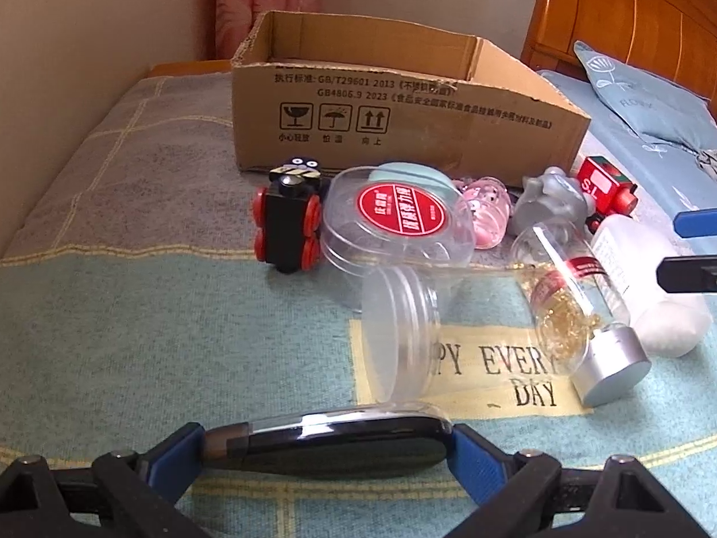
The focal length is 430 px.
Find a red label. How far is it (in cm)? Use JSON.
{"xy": [398, 207], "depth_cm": 20.1}
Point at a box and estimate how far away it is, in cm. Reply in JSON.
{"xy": [344, 91], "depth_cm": 23.2}
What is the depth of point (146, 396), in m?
0.168
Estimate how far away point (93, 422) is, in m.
0.158
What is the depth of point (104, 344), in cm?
18.3
